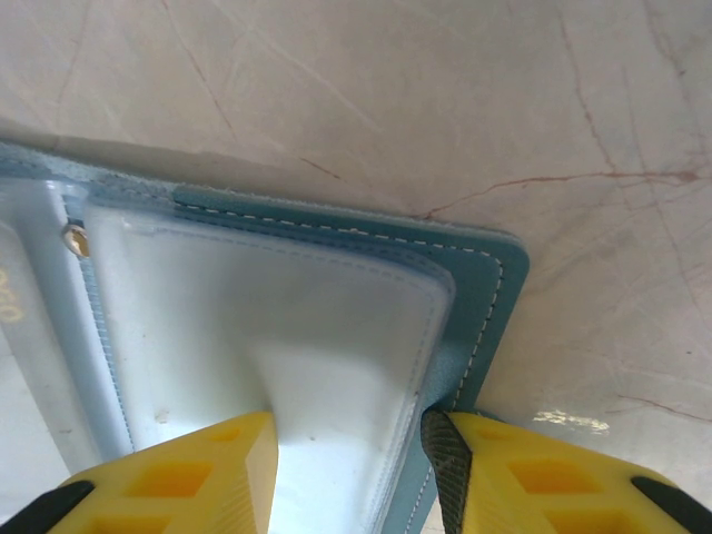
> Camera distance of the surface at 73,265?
Roughly 83 mm from the viewpoint.
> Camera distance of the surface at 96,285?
Roughly 84 mm from the viewpoint.
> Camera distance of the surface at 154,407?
Roughly 98 mm from the viewpoint.
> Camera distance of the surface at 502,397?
Roughly 89 mm from the viewpoint.
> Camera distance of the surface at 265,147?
Roughly 69 mm from the viewpoint.
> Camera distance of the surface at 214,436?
Roughly 77 mm from the viewpoint.
